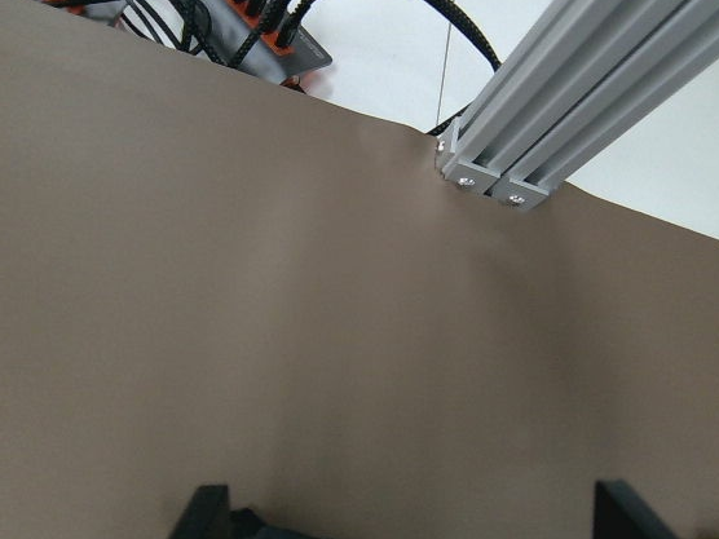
(1) Range to pixel [263, 213], in cm? Tell me briefly.
Solution: 30.5 cm.
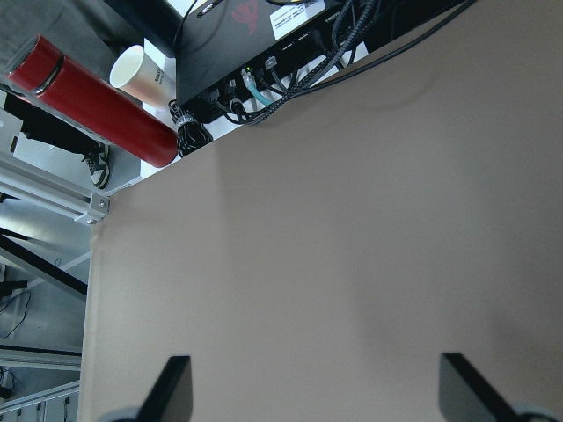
(2) Range to pixel [526, 247], in cm? Tell me briefly.
Solution: 26.2 cm.
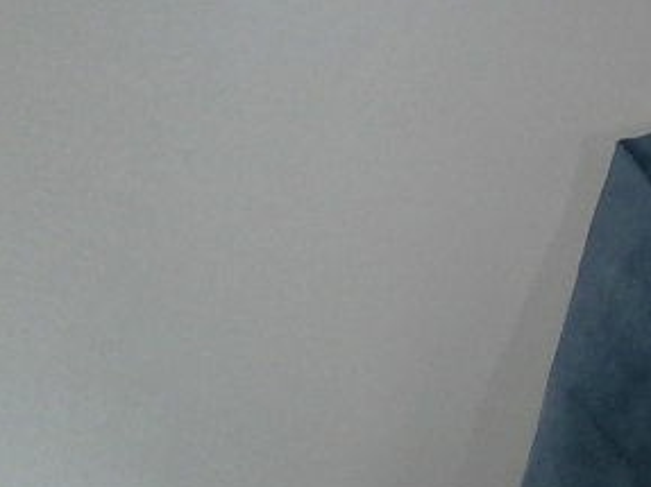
(3) Range to pixel [629, 12], in cm? Tell me briefly.
Solution: 39.8 cm.
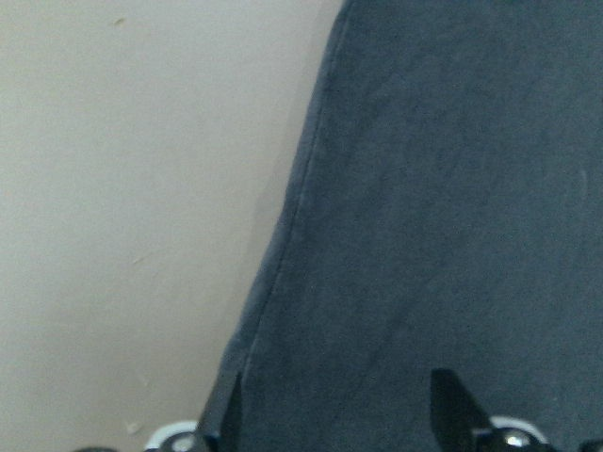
(4) Range to pixel [162, 117], in cm? Tell me briefly.
Solution: 19.0 cm.
